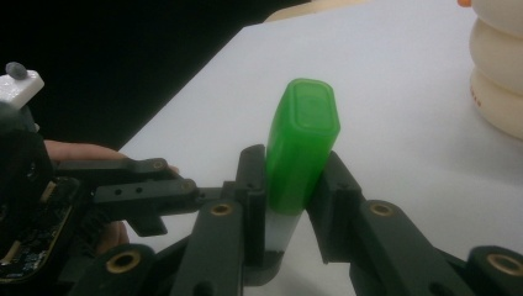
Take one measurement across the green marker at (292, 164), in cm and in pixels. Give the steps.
Actual span ≈ 1.7 cm
Edge pixels: (266, 155), (318, 174)
Span in the image = √((318 − 266)² + (174 − 155)²) = 55 px
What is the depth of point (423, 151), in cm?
18.4
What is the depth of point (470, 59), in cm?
21.5
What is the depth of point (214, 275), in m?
0.050
